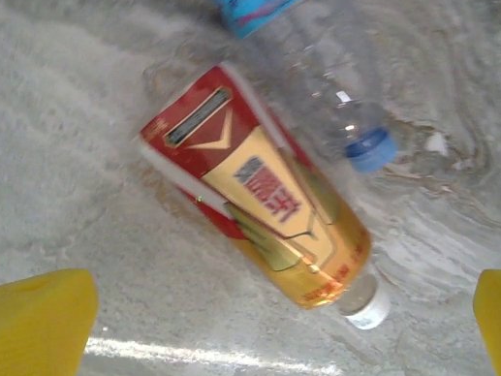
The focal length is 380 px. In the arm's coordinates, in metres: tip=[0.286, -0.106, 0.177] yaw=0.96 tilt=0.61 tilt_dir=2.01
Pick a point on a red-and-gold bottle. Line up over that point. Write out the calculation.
Red-and-gold bottle: pixel (265, 205)
Going straight down, the gripper lands at: (213, 230)
Offset right in the picture ≈ 0.022 m
Offset up in the picture ≈ 0.013 m
Picture right, in the arm's axes = (cos(yaw), sin(yaw)) = (cos(0.96), sin(0.96)) = (0.574, 0.819)
Picture up, in the arm's axes = (-sin(yaw), cos(yaw)) = (-0.819, 0.574)
Move = offset right × picture right + offset up × picture up = 0.022 × (0.574, 0.819) + 0.013 × (-0.819, 0.574) = (0.002, 0.025) m
New position = tip + move = (0.286, -0.106) + (0.002, 0.025) = (0.288, -0.081) m
Length of the move = √(0.002² + 0.025²) = 0.025 m
Lined up already (within 0.02 m)? 0.025 ≥ 0.02, so no
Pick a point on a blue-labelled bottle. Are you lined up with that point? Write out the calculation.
Blue-labelled bottle: pixel (294, 21)
Going straight down, the gripper lands at: (213, 230)
Offset right in the picture ≈ 0.039 m
Offset up in the picture ≈ 0.110 m
Picture right, in the arm's axes = (cos(yaw), sin(yaw)) = (cos(0.96), sin(0.96)) = (0.574, 0.819)
Picture up, in the arm's axes = (-sin(yaw), cos(yaw)) = (-0.819, 0.574)
Move = offset right × picture right + offset up × picture up = 0.039 × (0.574, 0.819) + 0.110 × (-0.819, 0.574) = (-0.068, 0.095) m
New position = tip + move = (0.286, -0.106) + (-0.068, 0.095) = (0.218, -0.011) m
Length of the move = √((-0.068)² + 0.095²) = 0.117 m
Lined up (within 0.02 m)? 0.117 ≥ 0.02, so no
